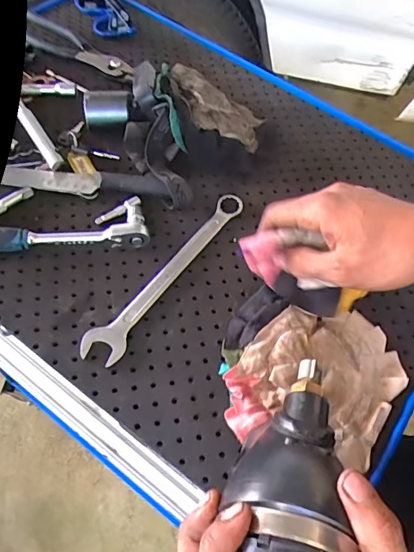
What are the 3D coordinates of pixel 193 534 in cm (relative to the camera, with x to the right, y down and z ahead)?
(-0.7, 14.5, 25.0)

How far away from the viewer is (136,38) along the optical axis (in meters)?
0.616

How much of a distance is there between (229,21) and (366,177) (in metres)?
1.034

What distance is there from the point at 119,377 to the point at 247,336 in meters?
0.114

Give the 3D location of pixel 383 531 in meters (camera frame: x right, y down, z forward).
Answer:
(0.088, 0.128, 0.218)

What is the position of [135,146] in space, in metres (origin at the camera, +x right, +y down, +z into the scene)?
(-0.081, -0.147, 0.509)

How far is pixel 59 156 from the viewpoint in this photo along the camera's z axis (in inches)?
19.22

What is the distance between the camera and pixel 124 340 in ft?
1.296

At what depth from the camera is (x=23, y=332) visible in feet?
1.310

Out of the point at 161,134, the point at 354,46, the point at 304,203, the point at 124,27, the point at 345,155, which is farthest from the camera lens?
the point at 354,46

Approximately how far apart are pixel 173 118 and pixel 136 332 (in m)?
0.228

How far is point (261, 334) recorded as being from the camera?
370 mm

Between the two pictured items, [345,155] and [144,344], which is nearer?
[144,344]

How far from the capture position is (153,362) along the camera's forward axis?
392 mm

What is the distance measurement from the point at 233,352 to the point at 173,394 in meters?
0.062

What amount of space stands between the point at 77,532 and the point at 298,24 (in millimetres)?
1457

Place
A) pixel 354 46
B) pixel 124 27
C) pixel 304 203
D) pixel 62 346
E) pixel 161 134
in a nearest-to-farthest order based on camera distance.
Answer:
pixel 304 203
pixel 62 346
pixel 161 134
pixel 124 27
pixel 354 46

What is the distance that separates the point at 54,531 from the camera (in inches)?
45.46

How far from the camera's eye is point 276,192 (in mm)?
501

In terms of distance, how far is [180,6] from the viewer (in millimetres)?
1368

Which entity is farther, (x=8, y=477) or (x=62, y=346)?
(x=8, y=477)

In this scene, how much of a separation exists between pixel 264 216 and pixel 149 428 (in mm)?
197

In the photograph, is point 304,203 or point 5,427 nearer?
point 304,203
